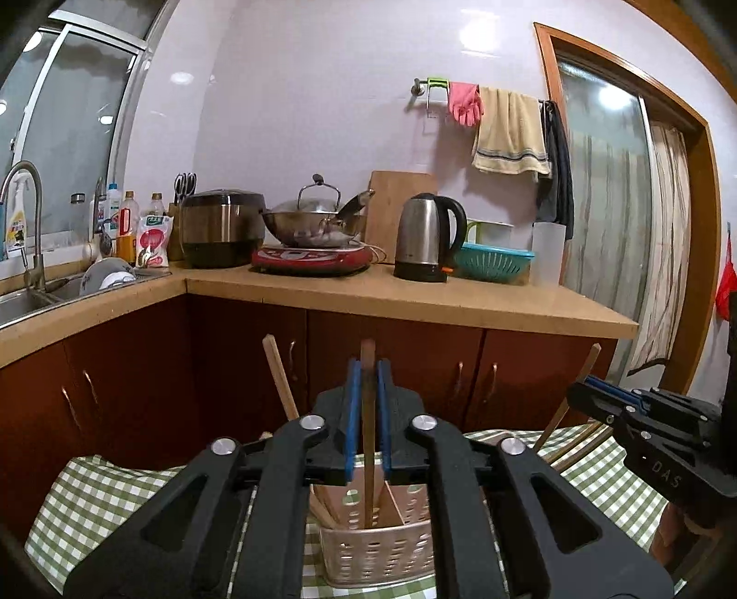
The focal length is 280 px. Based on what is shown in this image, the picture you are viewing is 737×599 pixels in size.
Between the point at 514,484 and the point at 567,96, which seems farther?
the point at 567,96

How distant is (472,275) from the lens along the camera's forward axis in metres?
0.84

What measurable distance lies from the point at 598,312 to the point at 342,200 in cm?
96.2

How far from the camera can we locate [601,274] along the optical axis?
1162 millimetres

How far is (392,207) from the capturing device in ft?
3.32

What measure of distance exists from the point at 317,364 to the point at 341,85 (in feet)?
3.65

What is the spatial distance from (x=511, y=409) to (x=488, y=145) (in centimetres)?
88.4

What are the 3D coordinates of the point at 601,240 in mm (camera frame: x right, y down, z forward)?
(1251, -306, 1129)

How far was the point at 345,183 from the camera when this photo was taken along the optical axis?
1.06m

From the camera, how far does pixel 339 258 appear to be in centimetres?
70.3

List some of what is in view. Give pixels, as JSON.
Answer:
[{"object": "chopstick", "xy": [367, 438]}]

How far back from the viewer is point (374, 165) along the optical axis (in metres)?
1.03

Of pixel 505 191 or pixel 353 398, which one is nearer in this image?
pixel 353 398

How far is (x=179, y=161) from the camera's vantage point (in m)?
1.06

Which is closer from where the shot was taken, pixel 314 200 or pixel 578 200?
pixel 314 200

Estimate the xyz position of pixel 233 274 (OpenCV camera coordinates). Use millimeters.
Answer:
(-357, -61, 687)

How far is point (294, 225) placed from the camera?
2.414ft

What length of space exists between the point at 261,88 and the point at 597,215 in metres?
1.83
